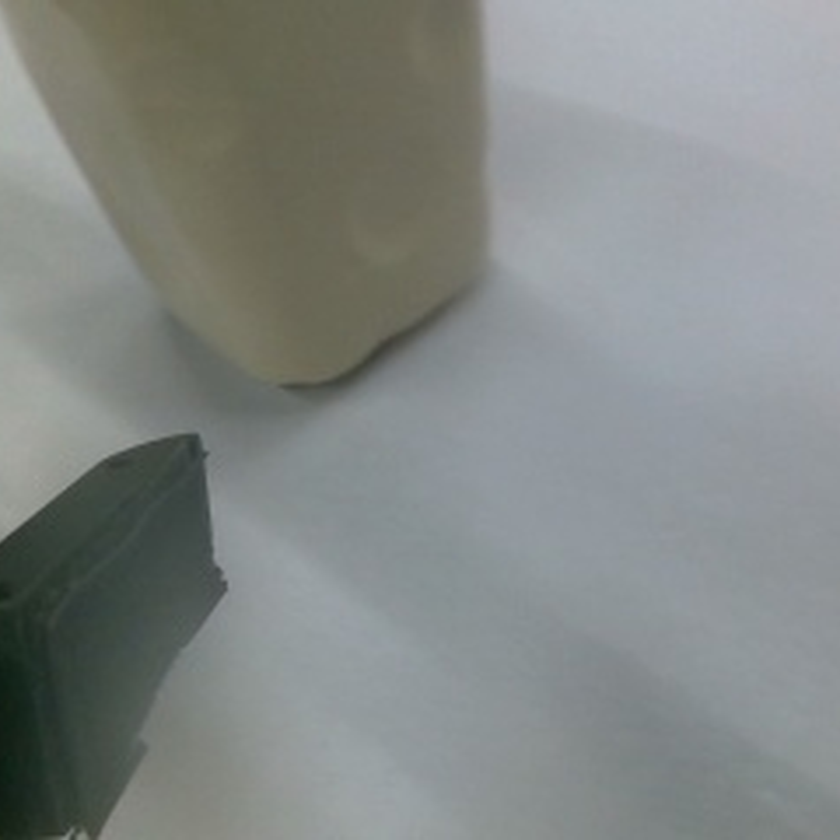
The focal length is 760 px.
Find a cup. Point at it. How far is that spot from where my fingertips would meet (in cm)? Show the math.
Where the fingertips would meet: at (524, 463), depth ≈ 11.2 cm
Cup: at (264, 159), depth ≈ 13.7 cm
Forward = object depth − fingertip depth = 13.7 − 11.2 = 2.5 cm
Right of the fingertips ≈ -4.5 cm
Down from the fingertips ≈ -5.4 cm
Distance = √(forward² + right² + down²) = √(2.5² + (-4.5)² + (-5.4)²) = 7.5 cm
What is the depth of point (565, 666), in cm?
14.7
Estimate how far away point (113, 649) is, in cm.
7.2
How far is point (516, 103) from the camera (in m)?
0.271
